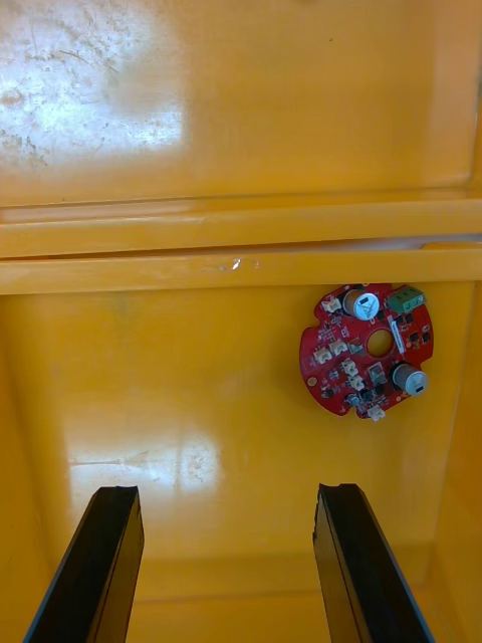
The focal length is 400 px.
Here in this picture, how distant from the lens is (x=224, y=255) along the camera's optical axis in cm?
17.3

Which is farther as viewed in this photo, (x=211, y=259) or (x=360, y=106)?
(x=360, y=106)

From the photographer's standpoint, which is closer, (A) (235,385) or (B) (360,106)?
(B) (360,106)

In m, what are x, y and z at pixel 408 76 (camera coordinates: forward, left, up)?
(0.212, -0.096, 0.128)

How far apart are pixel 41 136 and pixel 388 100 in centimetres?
19.1

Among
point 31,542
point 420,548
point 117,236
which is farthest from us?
point 420,548

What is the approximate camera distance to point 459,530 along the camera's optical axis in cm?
27.9

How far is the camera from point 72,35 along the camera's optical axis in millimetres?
200

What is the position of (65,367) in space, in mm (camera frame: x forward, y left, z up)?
(253, 107, -36)

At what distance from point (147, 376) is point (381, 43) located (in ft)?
0.765

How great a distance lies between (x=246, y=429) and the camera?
272 mm

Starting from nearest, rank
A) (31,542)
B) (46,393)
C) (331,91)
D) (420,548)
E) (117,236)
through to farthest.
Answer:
(117,236)
(331,91)
(46,393)
(31,542)
(420,548)

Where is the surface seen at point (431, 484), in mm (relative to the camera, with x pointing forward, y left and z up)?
(293, -150, -130)

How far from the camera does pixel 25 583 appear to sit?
0.273m

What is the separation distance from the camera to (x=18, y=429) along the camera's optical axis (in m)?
0.264

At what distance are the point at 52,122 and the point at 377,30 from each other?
0.588 feet

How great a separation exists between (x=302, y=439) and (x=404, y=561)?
146 millimetres

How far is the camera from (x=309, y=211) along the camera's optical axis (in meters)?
0.168

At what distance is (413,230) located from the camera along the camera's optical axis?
17.1 cm

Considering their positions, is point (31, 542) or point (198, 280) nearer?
point (198, 280)

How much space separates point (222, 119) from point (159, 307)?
0.114m

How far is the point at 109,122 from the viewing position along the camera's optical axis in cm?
21.3

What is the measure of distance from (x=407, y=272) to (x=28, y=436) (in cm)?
25.7
